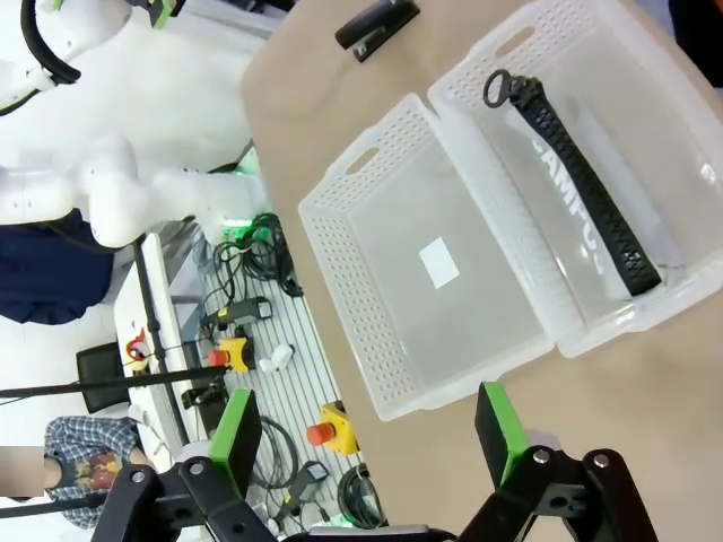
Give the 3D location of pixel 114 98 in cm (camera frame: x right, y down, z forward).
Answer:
(-108.0, -77.4, 143.8)

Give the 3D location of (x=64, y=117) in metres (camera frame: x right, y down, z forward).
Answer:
(-1.292, -0.689, 1.349)

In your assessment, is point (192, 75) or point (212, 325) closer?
point (212, 325)

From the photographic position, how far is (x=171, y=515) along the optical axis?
3.43 inches

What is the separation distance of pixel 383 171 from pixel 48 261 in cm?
158.3

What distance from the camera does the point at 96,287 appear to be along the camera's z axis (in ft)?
5.141

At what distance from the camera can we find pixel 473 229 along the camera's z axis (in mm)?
436

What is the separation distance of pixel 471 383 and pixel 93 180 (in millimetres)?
722

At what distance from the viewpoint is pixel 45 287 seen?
4.468 feet

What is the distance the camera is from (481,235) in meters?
0.429

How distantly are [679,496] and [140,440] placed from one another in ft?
5.055

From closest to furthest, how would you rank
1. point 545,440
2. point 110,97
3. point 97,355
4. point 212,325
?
point 545,440 < point 212,325 < point 110,97 < point 97,355

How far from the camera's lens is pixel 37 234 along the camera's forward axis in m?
1.307

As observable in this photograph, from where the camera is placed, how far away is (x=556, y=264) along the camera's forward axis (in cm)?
37.2

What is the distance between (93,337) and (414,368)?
7.878 feet

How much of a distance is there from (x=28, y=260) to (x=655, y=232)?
1.901 metres

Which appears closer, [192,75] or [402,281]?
[402,281]

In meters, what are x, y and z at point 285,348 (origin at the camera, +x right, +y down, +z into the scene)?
(-0.164, 0.150, 0.844)

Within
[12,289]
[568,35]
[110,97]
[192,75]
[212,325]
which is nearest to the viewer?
[568,35]

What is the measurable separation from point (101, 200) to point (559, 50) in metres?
0.755

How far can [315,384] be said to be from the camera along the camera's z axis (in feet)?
2.666

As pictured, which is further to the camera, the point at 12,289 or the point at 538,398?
the point at 12,289

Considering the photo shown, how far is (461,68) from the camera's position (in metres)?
0.360
